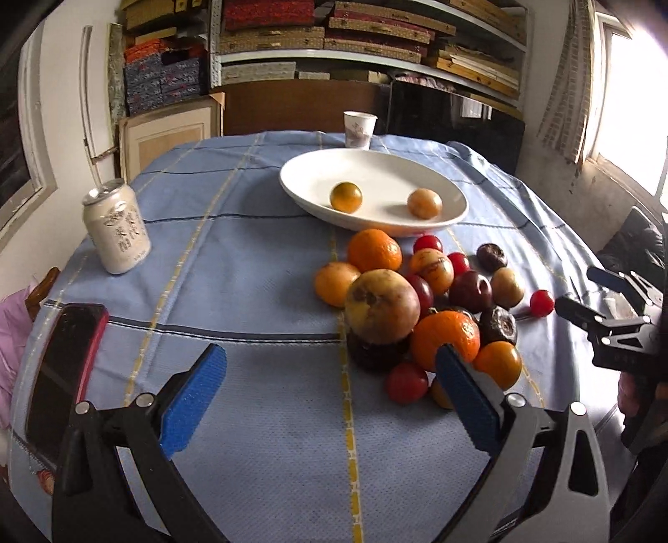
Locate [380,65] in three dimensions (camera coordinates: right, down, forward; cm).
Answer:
(28.5, -118.0, 107.0)

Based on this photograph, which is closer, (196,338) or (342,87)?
(196,338)

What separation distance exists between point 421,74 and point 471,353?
5.230ft

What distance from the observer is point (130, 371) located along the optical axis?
142 millimetres

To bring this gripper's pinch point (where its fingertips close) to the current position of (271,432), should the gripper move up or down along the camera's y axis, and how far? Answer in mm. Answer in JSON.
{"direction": "down", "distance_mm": 59}

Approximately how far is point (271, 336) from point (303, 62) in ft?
4.789

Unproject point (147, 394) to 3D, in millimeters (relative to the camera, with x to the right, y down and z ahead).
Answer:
(-62, 40, 64)

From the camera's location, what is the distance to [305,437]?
5.10 inches

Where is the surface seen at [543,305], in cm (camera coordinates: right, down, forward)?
(22.3, 3.2, 19.9)

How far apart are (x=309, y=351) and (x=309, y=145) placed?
19.66 inches

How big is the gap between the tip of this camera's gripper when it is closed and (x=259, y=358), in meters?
0.066

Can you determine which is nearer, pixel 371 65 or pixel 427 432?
pixel 427 432

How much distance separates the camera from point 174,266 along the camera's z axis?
227 mm

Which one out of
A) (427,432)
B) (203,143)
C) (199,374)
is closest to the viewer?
(199,374)

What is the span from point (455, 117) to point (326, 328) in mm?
1461

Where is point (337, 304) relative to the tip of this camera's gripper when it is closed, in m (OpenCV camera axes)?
(0.006, -0.012, 0.067)

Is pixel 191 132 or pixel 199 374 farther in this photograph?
pixel 191 132

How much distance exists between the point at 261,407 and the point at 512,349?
0.174 m

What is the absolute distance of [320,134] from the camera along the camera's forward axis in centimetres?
59.3

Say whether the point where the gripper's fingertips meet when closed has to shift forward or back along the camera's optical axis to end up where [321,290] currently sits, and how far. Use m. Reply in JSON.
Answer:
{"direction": "forward", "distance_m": 0.068}

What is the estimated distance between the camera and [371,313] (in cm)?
14.1

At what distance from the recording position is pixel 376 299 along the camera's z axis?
0.142 meters

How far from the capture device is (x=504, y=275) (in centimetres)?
21.4

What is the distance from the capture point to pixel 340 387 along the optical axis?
157 mm

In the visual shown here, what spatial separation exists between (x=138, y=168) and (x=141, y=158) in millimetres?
65

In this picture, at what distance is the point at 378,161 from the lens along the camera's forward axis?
414 millimetres

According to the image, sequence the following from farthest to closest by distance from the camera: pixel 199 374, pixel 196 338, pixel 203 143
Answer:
pixel 203 143, pixel 196 338, pixel 199 374
